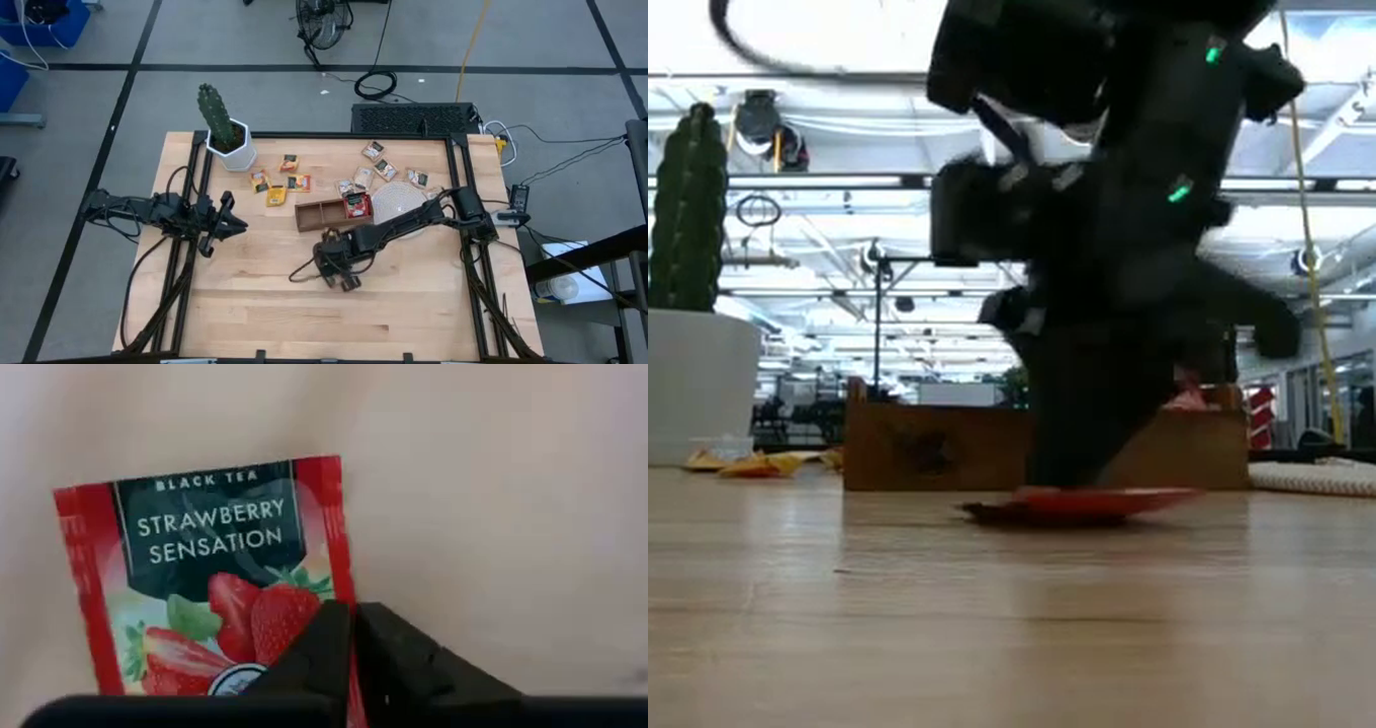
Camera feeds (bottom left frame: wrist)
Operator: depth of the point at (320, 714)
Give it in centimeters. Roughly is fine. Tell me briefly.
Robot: In this image, the depth of the point at (320, 714) is roughly 3cm.
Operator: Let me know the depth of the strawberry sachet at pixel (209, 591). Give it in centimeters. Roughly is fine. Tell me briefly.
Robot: From the viewpoint of this photo, the strawberry sachet at pixel (209, 591) is 9cm away.
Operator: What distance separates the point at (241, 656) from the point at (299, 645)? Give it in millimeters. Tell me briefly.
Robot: The 3D distance between the point at (241, 656) and the point at (299, 645) comes to 26mm.
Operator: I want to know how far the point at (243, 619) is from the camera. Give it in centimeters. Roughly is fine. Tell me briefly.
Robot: The camera is separated from the point at (243, 619) by 9cm.
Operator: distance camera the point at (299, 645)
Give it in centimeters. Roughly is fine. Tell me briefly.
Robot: The point at (299, 645) has a depth from the camera of 8cm.
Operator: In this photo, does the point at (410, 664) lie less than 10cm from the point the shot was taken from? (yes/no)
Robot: yes
